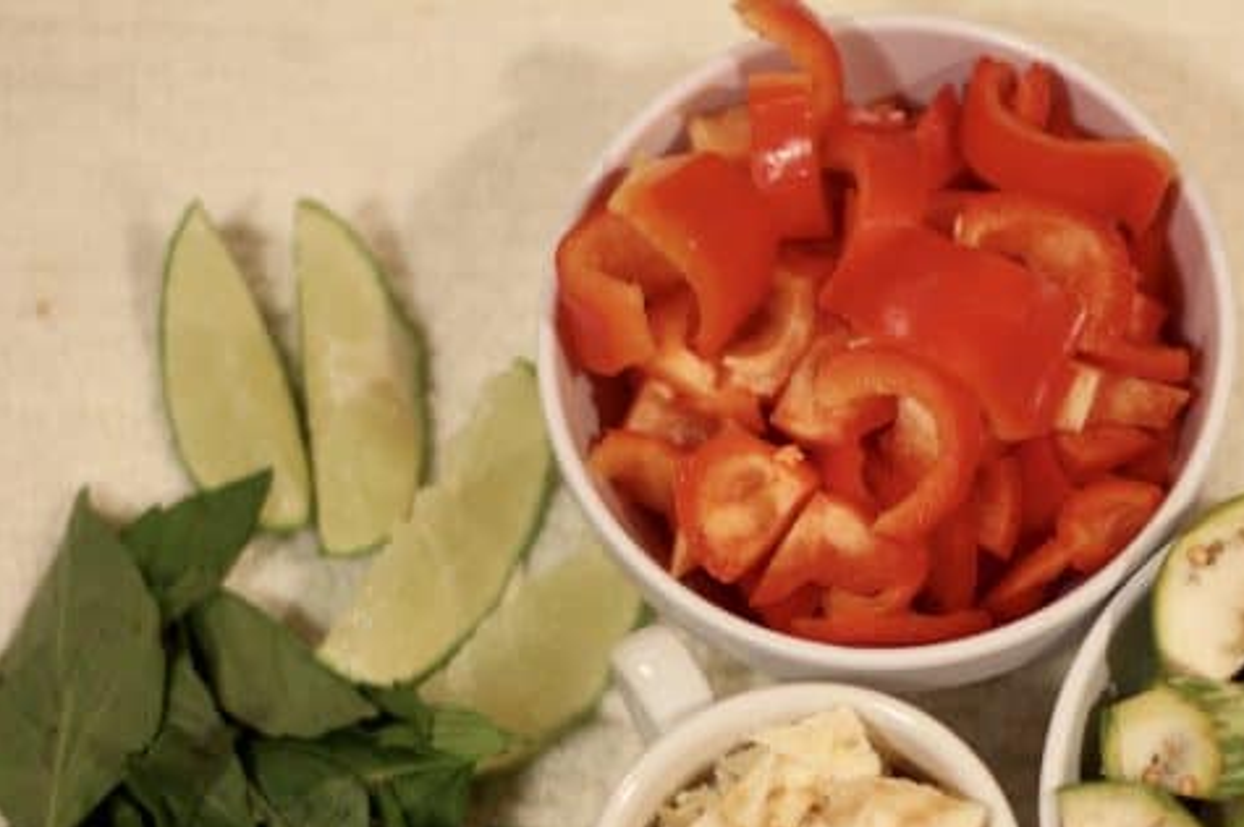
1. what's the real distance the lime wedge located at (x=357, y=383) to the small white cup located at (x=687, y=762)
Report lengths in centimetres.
Around 13 centimetres.
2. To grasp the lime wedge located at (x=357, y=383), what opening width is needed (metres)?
Around 0.02 metres.
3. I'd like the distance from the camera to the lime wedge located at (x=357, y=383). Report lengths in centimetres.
Around 60 centimetres.
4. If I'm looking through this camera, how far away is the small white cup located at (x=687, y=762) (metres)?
Around 0.52 metres.
